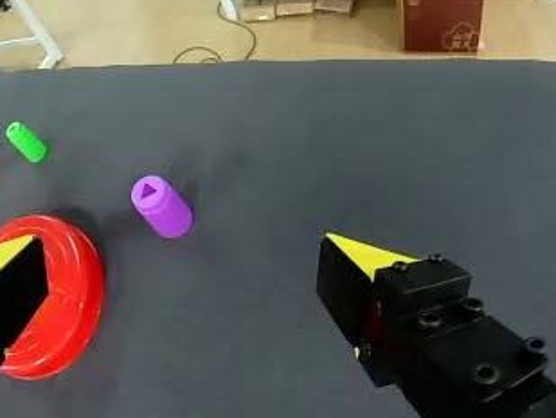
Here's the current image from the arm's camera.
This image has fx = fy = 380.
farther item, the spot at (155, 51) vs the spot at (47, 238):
spot at (155, 51)
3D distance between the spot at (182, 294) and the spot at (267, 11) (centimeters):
158
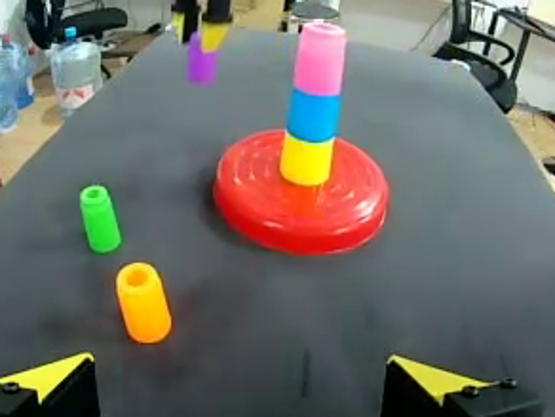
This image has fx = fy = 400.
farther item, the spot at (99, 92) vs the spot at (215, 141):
spot at (99, 92)
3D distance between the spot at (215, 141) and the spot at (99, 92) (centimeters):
25
